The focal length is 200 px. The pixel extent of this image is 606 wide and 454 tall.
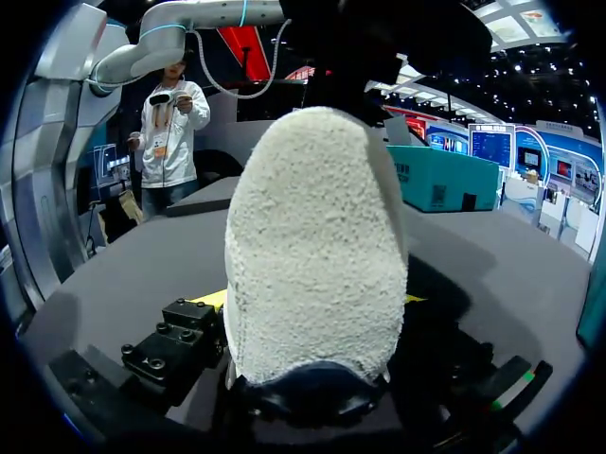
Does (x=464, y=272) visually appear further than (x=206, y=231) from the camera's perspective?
No

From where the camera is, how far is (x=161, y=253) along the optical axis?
0.226 m

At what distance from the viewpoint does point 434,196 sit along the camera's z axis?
0.369 metres

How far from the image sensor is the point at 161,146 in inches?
35.61

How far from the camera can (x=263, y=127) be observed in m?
2.353

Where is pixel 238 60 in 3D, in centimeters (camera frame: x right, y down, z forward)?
(-119.4, -272.3, 251.7)

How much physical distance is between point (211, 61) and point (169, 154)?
2.942 m

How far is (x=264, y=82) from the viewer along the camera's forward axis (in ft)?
7.158

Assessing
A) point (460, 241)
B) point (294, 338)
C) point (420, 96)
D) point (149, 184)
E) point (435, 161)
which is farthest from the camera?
point (420, 96)

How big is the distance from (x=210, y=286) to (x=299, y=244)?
0.549 feet

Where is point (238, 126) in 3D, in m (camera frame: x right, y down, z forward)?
(-0.904, -1.197, 2.324)

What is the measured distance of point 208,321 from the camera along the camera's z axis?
6.9cm

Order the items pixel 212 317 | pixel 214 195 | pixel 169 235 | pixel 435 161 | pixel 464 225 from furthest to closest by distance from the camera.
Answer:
pixel 214 195
pixel 435 161
pixel 464 225
pixel 169 235
pixel 212 317

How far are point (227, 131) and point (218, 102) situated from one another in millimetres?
466

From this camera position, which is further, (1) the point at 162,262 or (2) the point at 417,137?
(2) the point at 417,137

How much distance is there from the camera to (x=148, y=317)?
0.385 ft

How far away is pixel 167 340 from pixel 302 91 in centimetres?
278.1

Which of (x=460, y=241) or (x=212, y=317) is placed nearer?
(x=212, y=317)

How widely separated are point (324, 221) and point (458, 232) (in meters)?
0.354

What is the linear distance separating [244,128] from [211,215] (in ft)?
7.721

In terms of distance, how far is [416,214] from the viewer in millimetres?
376

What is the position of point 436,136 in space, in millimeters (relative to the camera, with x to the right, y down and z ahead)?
(3894, -2440, 4765)

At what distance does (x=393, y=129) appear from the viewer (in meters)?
0.816
